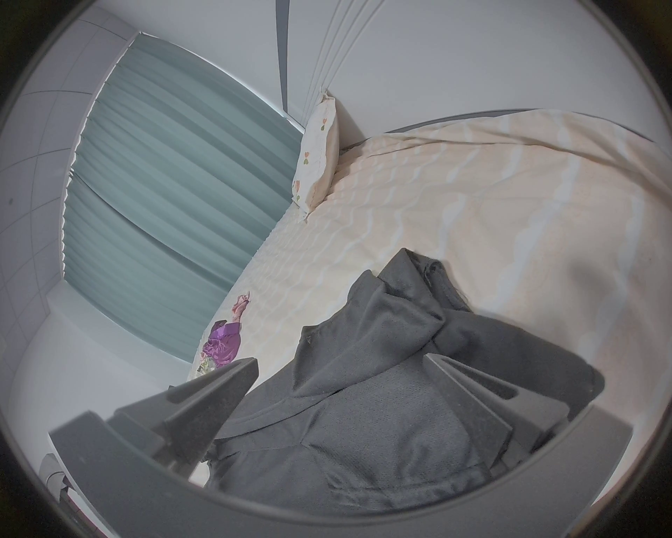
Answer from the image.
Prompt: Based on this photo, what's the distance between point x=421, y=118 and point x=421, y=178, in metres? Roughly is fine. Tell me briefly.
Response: The Euclidean distance from point x=421, y=118 to point x=421, y=178 measures 0.17 m.

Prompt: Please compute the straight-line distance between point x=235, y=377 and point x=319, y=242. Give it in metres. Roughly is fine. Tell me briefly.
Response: The straight-line distance between point x=235, y=377 and point x=319, y=242 is 0.37 m.

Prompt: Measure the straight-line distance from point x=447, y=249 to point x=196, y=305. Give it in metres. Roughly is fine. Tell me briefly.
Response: The distance of point x=447, y=249 from point x=196, y=305 is about 2.27 m.

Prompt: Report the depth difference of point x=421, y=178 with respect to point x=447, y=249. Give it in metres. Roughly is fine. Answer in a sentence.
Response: Subtracting the depth of point x=447, y=249 from that of point x=421, y=178 gives 0.10 m.

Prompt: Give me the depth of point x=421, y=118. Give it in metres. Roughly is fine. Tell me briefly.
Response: By my estimate, point x=421, y=118 is 0.29 m from the camera.

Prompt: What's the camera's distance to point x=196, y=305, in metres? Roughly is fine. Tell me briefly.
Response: The depth at point x=196, y=305 is 1.69 m.

